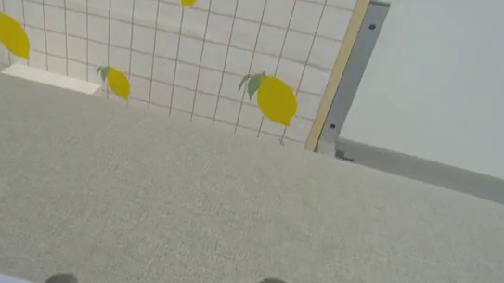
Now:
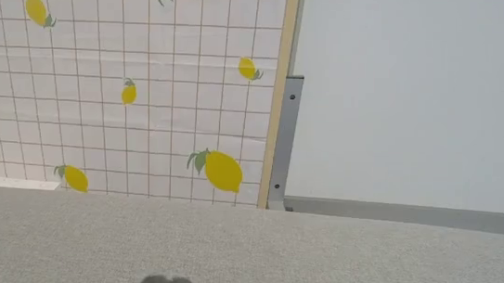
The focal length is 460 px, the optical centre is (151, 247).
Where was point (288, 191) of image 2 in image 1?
[343, 133]
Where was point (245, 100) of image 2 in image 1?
[317, 22]
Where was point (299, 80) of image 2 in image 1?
[383, 7]
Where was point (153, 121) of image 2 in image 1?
[211, 30]
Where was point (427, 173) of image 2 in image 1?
[502, 139]
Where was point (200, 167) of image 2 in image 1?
[253, 91]
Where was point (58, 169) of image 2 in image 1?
[101, 70]
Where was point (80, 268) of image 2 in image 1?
[91, 185]
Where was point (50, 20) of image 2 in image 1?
out of view
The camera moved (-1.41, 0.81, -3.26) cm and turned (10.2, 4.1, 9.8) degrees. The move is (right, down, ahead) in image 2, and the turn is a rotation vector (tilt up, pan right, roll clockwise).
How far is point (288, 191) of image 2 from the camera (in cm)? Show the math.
Same point in image 1: (343, 133)
Lens distortion: small
With the camera's turn undone = (343, 133) rotated by (-10.2, -4.1, -9.8) degrees = (286, 192)
Disparity in x = 286 - 288 = -2 px, too small to triangulate
Estimated depth ≈ 117.9 cm
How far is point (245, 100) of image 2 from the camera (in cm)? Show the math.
Same point in image 1: (317, 22)
Lens distortion: small
With the camera's turn undone = (317, 22) rotated by (-10.2, -4.1, -9.8) degrees = (241, 100)
Disparity in x = 241 - 245 = -4 px, too small to triangulate
Estimated depth ≈ 90.1 cm
